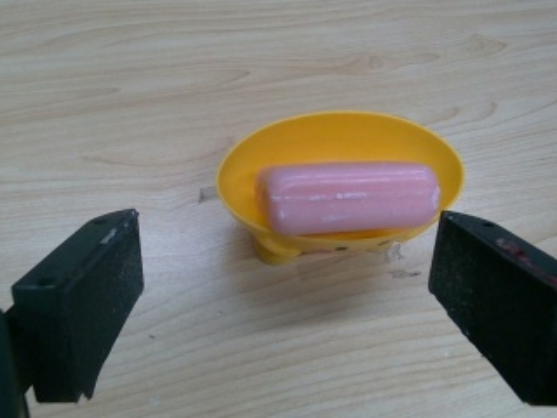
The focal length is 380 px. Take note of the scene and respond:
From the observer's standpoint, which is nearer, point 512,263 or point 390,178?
point 512,263

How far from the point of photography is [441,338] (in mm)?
216

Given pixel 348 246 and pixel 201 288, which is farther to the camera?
pixel 201 288

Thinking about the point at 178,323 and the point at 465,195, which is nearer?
the point at 178,323

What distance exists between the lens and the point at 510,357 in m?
0.077

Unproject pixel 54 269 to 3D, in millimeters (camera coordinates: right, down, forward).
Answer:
(-41, 11, 66)

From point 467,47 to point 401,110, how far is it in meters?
0.106

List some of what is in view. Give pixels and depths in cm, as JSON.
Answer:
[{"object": "yellow bowl", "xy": [343, 140], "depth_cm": 21.8}]

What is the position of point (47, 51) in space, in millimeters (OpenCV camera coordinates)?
(-178, -122, 277)

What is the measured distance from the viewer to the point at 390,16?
1.139 feet

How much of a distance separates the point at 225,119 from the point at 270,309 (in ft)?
0.450

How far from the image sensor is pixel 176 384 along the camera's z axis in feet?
0.613

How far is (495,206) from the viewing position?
0.863ft

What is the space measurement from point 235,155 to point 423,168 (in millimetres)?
89

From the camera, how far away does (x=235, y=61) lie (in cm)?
29.6

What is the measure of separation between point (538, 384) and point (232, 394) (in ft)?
0.492

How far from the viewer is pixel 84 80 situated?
268 mm

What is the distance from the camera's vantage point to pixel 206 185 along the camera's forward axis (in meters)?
0.242
